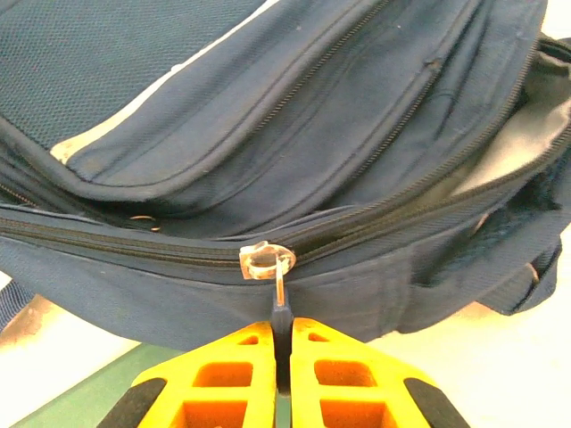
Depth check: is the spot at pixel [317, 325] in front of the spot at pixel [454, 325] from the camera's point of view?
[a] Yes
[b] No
[a] Yes
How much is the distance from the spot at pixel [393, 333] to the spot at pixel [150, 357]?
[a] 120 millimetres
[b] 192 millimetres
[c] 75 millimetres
[a] 120 millimetres
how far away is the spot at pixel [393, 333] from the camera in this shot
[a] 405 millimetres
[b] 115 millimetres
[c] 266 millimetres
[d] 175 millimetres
[d] 175 millimetres
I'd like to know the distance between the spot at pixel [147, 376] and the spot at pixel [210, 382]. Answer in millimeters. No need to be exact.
14 millimetres.
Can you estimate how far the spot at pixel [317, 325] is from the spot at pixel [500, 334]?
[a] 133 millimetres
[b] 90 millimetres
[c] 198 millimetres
[a] 133 millimetres
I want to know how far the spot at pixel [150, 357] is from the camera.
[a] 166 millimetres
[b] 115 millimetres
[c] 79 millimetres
[a] 166 millimetres
